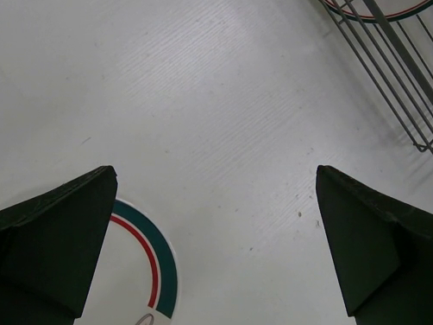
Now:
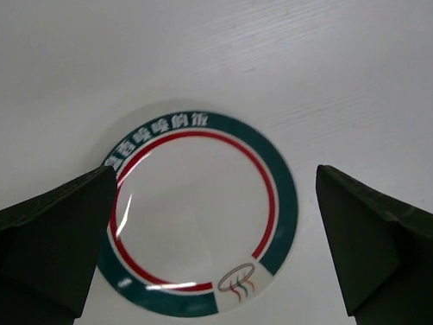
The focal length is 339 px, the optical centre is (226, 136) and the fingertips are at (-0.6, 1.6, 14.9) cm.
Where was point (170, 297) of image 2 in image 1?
out of view
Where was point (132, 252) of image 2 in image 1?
out of view
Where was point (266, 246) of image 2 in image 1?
[157, 295]
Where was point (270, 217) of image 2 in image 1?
[154, 274]
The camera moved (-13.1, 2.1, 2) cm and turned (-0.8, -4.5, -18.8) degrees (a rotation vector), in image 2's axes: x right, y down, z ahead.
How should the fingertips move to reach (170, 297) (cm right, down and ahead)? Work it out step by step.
In image 1: out of view, so can't triangulate
Depth by eye ≈ 32.1 cm
Right of the camera ≈ -5.4 cm
Down from the camera ≈ 15.4 cm
From the fingertips = (right, down, depth) − fingertips = (-5.4, 15.4, 32.1) − (-0.6, 1.6, 14.9) = (-4.8, 13.8, 17.2) cm
Would closing now pinch that exact spot? no
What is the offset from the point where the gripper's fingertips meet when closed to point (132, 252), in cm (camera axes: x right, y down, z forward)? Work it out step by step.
In image 1: out of view, so can't triangulate
Depth by eye ≈ 31.6 cm
Right of the camera ≈ -8.9 cm
Down from the camera ≈ 10.9 cm
From the fingertips = (right, down, depth) − fingertips = (-8.9, 10.9, 31.6) − (-0.6, 1.6, 14.9) = (-8.3, 9.3, 16.7) cm
Would closing now pinch that exact spot? no
